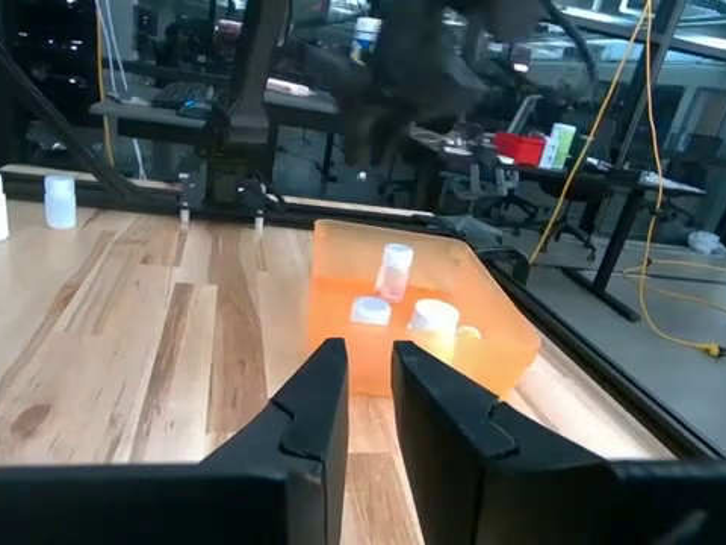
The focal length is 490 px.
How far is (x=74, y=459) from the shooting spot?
276mm

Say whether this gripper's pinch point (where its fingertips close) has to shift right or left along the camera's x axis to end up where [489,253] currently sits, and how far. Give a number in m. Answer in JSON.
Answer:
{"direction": "right", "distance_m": 0.181}

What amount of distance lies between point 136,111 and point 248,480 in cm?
139.1

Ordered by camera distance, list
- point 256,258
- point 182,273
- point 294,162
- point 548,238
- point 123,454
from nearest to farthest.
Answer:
point 123,454
point 182,273
point 256,258
point 294,162
point 548,238

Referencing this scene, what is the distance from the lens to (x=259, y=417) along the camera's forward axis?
2.76 inches

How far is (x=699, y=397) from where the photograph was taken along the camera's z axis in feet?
7.48

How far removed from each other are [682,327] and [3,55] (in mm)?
3367

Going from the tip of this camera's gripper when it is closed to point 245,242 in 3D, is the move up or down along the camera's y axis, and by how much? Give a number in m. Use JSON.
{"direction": "up", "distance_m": 0.059}

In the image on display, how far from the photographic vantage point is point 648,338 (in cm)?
277.3

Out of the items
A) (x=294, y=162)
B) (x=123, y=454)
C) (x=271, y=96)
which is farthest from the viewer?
(x=294, y=162)

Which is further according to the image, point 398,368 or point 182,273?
point 182,273

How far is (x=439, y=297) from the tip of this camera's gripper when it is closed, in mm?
509

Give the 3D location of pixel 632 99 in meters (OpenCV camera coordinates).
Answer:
(1.952, -1.260, 3.685)

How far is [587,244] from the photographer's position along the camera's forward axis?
3708 mm

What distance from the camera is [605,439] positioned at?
0.41m

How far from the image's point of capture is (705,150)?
409.5 centimetres

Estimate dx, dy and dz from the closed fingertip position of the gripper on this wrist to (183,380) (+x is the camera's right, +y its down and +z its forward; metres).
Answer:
(-0.141, 0.064, 0.256)

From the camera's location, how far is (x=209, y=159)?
0.69m

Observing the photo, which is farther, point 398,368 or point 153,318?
point 153,318

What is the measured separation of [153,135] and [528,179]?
7.115ft

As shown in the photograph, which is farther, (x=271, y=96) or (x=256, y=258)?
(x=271, y=96)

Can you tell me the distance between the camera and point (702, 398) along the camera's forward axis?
2271mm

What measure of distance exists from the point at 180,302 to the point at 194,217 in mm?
269

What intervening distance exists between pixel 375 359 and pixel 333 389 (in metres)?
0.31

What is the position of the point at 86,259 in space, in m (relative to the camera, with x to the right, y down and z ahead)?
(-0.307, -0.014, 0.521)

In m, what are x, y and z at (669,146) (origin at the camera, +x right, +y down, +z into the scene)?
(2.430, -1.008, 4.060)

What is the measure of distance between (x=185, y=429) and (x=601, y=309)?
3137 mm
